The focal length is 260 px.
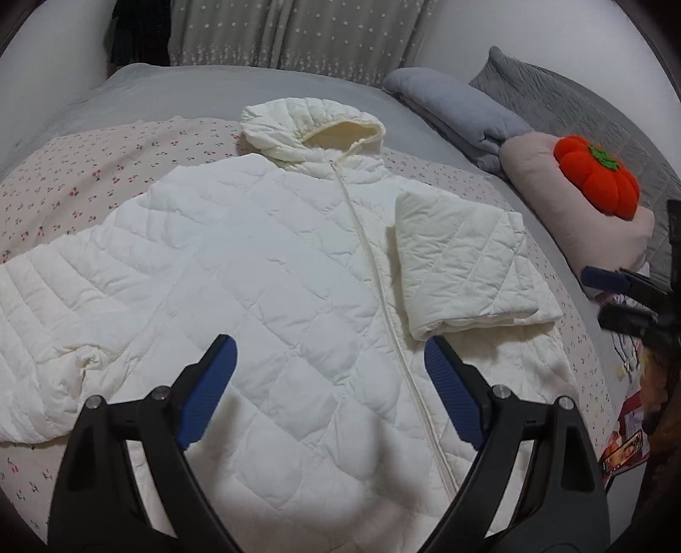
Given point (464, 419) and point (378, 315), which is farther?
point (378, 315)

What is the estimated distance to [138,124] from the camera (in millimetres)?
351

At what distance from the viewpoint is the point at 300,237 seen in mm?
251

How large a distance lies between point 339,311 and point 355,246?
0.265 feet

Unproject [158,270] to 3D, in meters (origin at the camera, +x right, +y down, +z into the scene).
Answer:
(-0.142, 0.000, 0.185)

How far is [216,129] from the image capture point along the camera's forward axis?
39.9cm

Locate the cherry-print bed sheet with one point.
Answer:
(85, 169)

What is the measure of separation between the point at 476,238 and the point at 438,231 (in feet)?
0.12

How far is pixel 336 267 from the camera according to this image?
0.779 ft

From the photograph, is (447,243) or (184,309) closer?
(184,309)

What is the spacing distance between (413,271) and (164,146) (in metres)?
0.41

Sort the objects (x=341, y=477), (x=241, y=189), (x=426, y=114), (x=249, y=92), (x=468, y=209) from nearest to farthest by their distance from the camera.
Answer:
(x=341, y=477) < (x=468, y=209) < (x=241, y=189) < (x=249, y=92) < (x=426, y=114)

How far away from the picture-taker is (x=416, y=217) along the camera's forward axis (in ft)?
0.78

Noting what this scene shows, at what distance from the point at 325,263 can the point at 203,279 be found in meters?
0.11

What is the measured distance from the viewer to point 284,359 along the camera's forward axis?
17.0 cm

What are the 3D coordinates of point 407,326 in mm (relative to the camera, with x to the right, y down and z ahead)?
(68, 48, 213)

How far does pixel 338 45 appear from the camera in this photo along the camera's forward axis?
165.4 cm

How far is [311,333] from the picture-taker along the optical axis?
188mm
